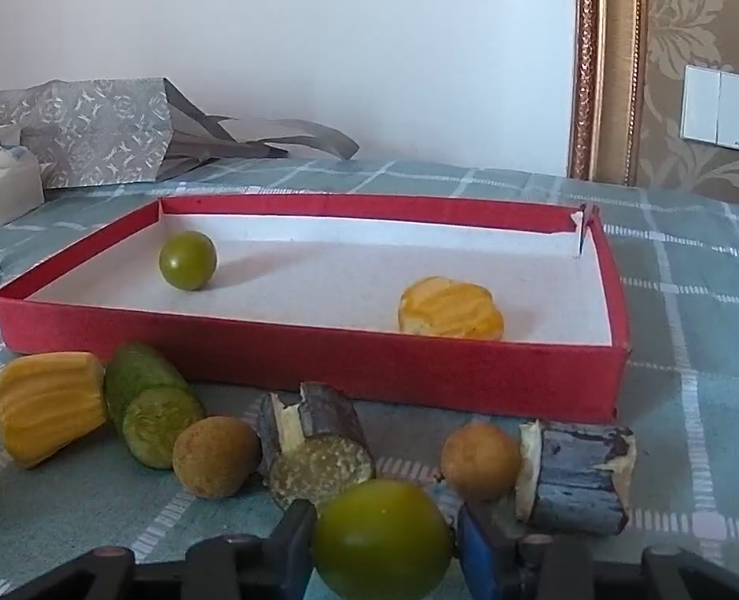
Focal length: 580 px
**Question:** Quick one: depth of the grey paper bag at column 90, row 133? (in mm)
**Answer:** About 610 mm.

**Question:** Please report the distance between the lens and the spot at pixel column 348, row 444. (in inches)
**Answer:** About 6.8 in from the camera.

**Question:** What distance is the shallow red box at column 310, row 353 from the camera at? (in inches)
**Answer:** 9.1 in from the camera.

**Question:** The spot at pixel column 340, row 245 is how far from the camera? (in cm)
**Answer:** 40.0 cm.

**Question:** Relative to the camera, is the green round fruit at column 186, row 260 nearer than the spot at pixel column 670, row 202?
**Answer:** Yes

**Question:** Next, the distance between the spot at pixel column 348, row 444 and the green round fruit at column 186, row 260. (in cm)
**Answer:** Somewhere around 19.7 cm.

